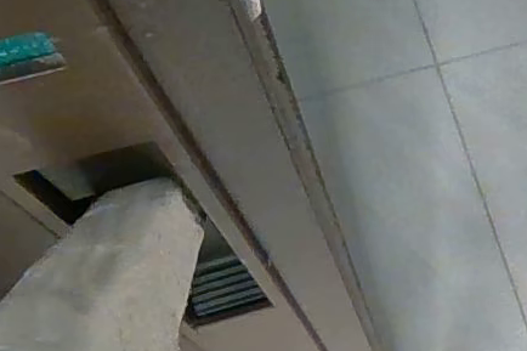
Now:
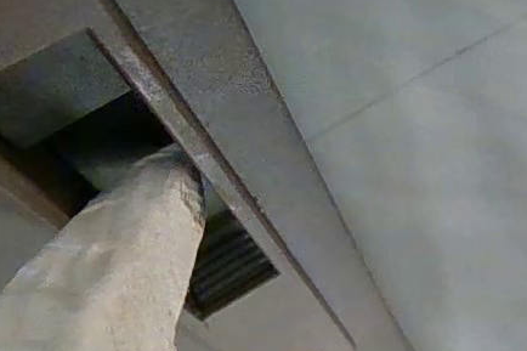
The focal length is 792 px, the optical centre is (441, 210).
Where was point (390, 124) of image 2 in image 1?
out of view
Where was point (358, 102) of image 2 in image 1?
[514, 39]
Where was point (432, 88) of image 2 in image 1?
out of view
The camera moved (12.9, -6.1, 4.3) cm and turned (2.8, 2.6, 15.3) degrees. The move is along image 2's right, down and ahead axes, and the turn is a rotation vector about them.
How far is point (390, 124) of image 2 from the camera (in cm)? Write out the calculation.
Match in image 1: out of view, so can't triangulate
Depth by eye ≈ 131.0 cm
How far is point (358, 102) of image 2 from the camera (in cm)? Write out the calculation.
Match in image 1: (514, 39)
Lens distortion: small
With the camera's turn undone = (514, 39) rotated by (-2.8, -2.6, -15.3) degrees = (436, 71)
Parallax in x = 436 − 358 = 78 px
Pixels from centre = 436 − 441 = -5 px
Depth = (focal length × move right − pixels from centre × move ahead) / parallax = (792 × 12.9 − (-5) × 4.3) / 78 = (10216.8 − (-21.5)) / 78 = 10238.3 / 78 = 131.3 cm
